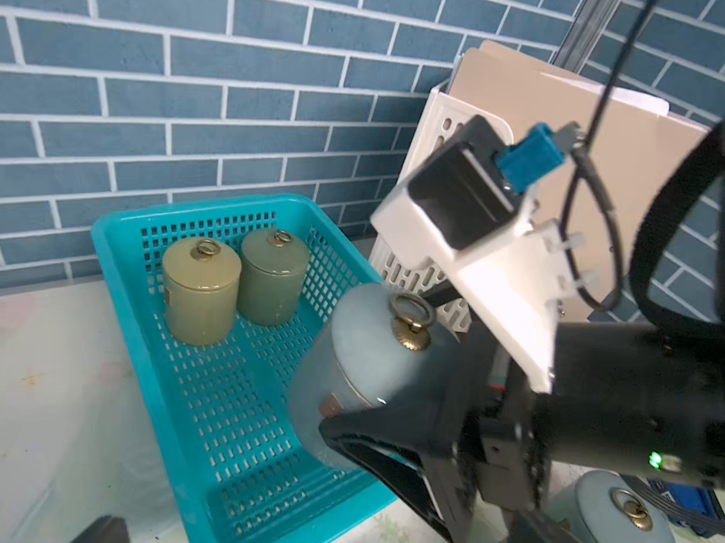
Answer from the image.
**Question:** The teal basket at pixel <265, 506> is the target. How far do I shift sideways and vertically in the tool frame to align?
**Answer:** The alignment correction needed for the teal basket at pixel <265, 506> in gripper coordinates is 1.8 inches left and 9.1 inches down.

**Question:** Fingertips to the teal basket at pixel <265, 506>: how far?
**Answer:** It's 11.5 inches.

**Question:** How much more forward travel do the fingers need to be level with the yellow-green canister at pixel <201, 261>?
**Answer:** Around 12.4 inches to go.

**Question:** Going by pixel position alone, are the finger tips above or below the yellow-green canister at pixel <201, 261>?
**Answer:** In the picture, the finger tips are below the yellow-green canister at pixel <201, 261>.

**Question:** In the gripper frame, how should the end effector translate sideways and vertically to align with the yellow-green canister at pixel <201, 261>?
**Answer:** It's 4.7 inches left and 2.9 inches down in the gripper's frame.

